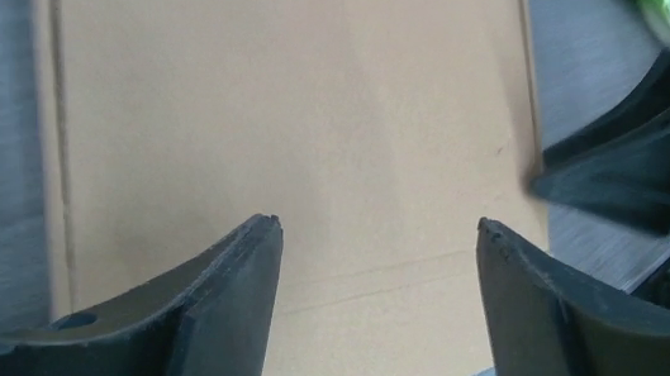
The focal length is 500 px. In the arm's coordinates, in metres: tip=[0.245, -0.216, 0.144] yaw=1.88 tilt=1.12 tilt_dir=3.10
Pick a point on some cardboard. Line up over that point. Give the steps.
Cardboard: pixel (251, 55)
Spot straight below the gripper: (272, 228)
Error right in the image ~ -0.012 m
Error up in the image ~ 0.074 m
Image right, in the arm's axes = (cos(yaw), sin(yaw)) = (cos(1.88), sin(1.88)) = (-0.304, 0.953)
Image up, in the arm's axes = (-sin(yaw), cos(yaw)) = (-0.953, -0.304)
Move = error right * image right + error up * image up = -0.012 * (-0.304, 0.953) + 0.074 * (-0.953, -0.304) = (-0.067, -0.034) m
Target = tip + move = (0.245, -0.216) + (-0.067, -0.034) = (0.178, -0.250) m
Length of the move = sqrt((-0.067)**2 + (-0.034)**2) = 0.075 m
Lined up already (within 0.02 m)? 0.075 >= 0.02, so no
